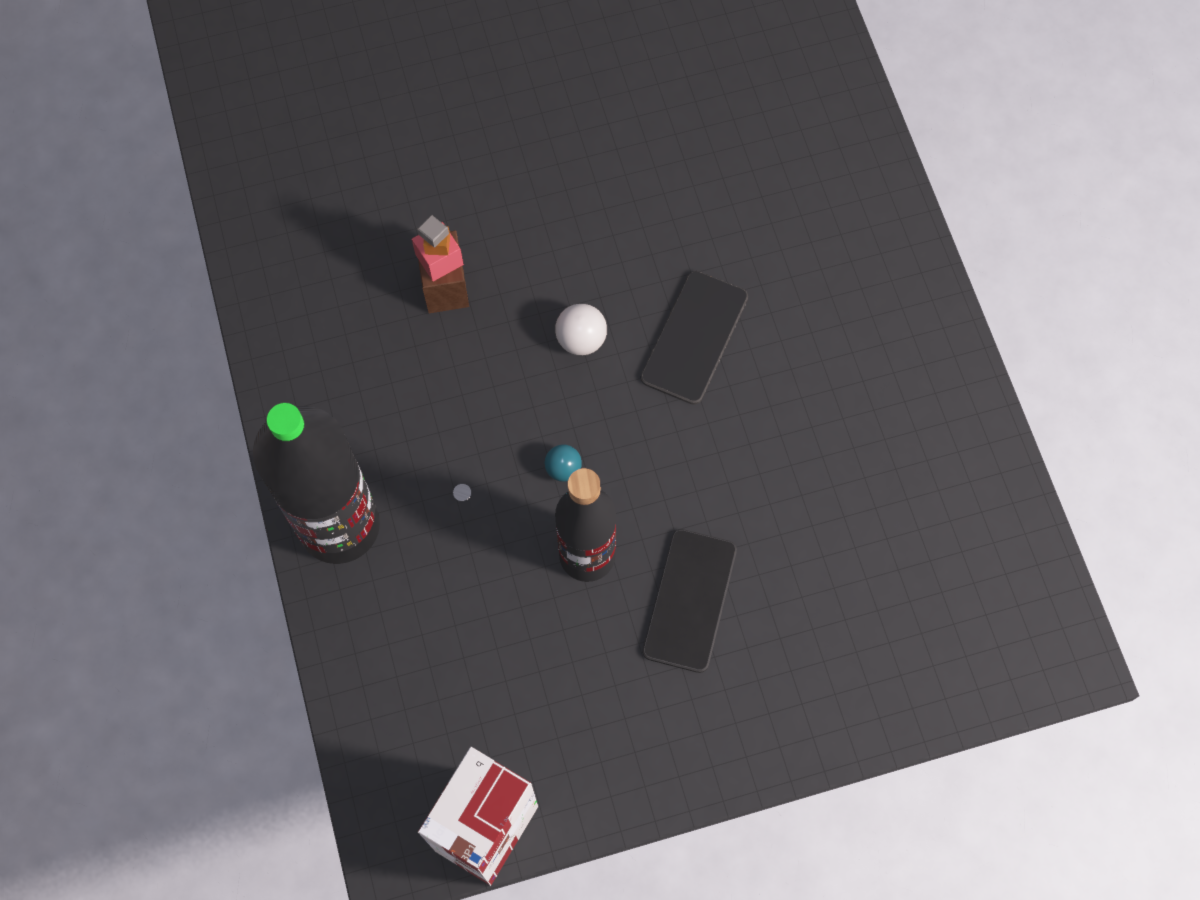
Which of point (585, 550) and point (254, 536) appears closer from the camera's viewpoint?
point (585, 550)

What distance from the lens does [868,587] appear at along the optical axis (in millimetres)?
1699

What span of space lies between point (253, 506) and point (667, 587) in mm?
898

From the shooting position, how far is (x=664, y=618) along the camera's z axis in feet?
5.51

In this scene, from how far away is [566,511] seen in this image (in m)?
1.55

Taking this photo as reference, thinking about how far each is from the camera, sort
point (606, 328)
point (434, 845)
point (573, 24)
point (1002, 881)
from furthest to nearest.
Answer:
point (1002, 881) > point (573, 24) > point (606, 328) > point (434, 845)

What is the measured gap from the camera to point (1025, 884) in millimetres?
2178

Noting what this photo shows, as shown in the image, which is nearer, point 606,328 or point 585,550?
point 585,550

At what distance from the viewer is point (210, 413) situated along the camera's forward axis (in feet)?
7.95

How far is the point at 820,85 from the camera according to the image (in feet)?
6.28

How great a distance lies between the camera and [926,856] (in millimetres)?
2192

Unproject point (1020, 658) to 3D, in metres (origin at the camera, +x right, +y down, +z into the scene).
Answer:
(0.437, 0.217, 1.672)

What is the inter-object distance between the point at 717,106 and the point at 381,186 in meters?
0.41

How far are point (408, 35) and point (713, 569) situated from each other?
75.8 cm

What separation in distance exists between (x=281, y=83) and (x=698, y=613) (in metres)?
0.81

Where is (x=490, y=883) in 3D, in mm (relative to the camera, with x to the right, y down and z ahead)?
(-108, 426, 1582)

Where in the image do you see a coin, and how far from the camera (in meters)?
(462, 492), 1.736 meters

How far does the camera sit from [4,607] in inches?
91.39
